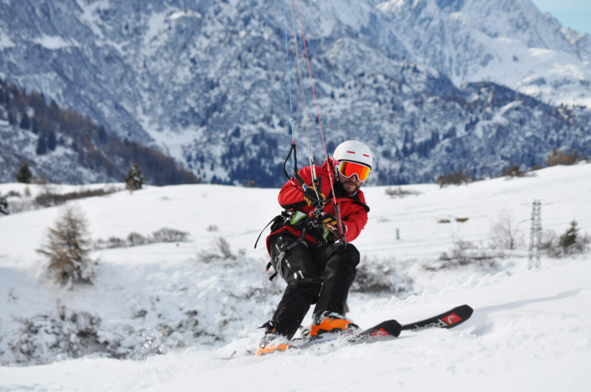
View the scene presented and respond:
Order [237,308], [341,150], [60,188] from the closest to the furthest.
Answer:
1. [341,150]
2. [237,308]
3. [60,188]

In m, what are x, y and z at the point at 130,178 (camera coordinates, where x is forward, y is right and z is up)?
(66.12, -27.09, 2.89)

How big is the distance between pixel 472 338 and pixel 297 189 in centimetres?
248

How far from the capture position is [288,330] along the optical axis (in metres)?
3.90

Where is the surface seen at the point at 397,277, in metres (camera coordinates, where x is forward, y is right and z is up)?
(21.36, 5.44, -4.34)

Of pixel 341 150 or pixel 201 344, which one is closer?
pixel 341 150

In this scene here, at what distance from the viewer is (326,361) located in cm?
292

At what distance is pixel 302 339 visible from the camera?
3926 mm

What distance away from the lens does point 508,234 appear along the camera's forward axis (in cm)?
2403

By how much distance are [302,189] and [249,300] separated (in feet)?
52.4

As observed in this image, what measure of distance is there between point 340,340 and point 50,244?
2255 cm

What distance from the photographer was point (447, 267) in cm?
2139

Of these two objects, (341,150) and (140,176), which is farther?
(140,176)

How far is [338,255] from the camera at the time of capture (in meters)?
4.34

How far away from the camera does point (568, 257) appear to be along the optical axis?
19.8 metres

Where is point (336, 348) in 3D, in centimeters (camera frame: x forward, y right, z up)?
(335, 34, -127)

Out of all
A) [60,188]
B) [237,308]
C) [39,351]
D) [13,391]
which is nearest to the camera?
[13,391]

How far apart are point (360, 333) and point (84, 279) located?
66.8 feet

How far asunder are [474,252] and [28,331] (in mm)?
21656

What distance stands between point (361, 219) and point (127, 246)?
25.2 meters

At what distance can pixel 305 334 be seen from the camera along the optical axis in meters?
4.06

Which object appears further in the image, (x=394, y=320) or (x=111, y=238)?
(x=111, y=238)

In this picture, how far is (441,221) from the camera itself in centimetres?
2966
